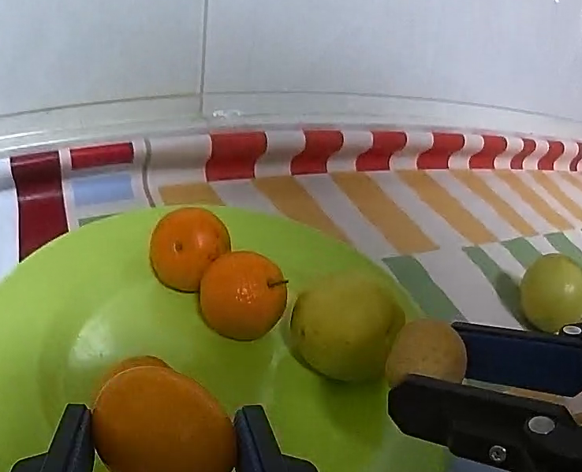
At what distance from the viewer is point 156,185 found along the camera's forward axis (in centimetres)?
33.7

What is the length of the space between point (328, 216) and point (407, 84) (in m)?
0.16

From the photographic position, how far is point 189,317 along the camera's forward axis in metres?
0.23

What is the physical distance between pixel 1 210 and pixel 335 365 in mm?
242

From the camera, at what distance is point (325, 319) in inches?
7.82

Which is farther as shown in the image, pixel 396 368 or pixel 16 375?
pixel 16 375

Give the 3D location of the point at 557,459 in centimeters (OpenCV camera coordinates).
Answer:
(6.2, 4.5, 8.7)

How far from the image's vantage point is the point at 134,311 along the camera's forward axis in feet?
0.74

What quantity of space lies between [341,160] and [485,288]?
0.16m

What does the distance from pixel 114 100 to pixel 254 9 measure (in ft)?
0.39

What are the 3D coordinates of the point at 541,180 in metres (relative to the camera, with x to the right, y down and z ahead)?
(0.301, -0.072, 0.518)

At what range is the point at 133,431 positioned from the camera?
0.322 feet

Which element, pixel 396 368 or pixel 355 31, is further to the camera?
pixel 355 31

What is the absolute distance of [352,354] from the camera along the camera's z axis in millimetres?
196

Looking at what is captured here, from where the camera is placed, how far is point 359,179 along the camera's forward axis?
0.40 metres

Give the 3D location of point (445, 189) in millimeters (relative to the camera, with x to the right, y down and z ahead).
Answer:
(143, -44, 428)

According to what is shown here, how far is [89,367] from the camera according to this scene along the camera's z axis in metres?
0.19

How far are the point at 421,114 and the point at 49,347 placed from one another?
1.242ft

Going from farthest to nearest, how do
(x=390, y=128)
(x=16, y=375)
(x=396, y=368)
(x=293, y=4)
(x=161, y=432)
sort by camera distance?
(x=390, y=128) > (x=293, y=4) > (x=16, y=375) > (x=396, y=368) > (x=161, y=432)

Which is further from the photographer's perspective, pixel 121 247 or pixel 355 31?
pixel 355 31

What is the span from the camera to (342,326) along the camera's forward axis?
19.6cm

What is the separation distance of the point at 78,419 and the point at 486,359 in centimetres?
12.7

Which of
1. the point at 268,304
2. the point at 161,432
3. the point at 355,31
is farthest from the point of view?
the point at 355,31
